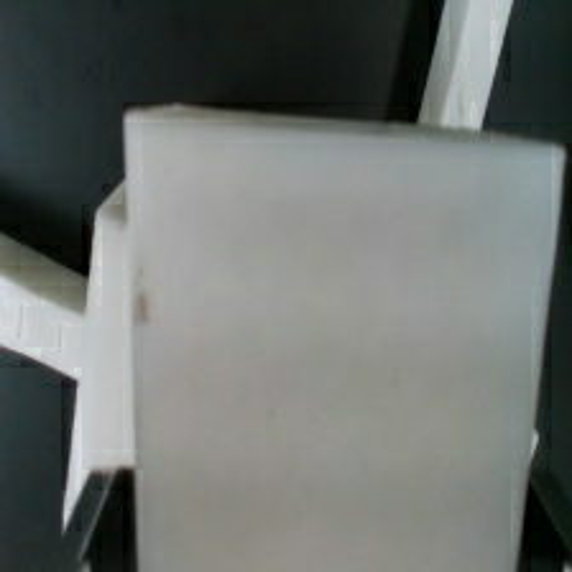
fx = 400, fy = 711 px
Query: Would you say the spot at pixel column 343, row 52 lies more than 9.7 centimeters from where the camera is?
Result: Yes
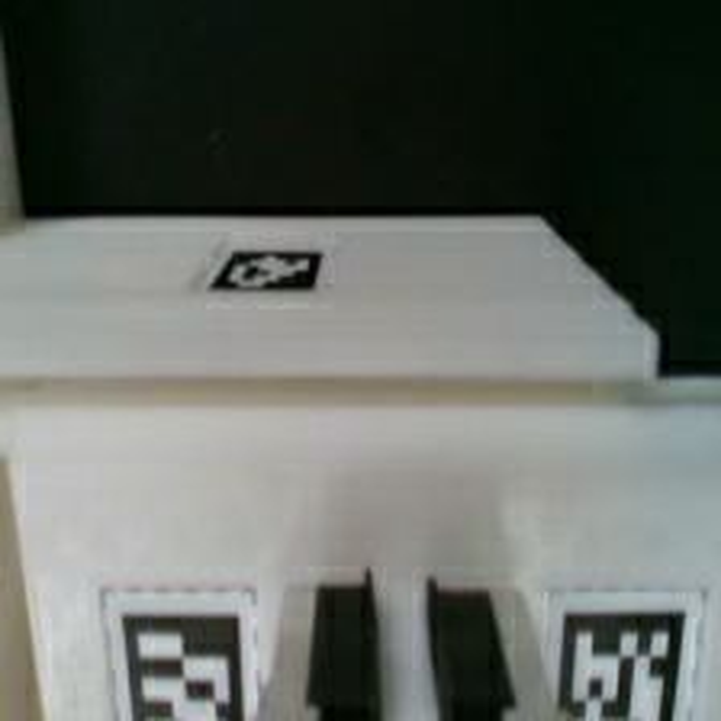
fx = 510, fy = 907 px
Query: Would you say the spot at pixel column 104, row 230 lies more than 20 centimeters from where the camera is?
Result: No
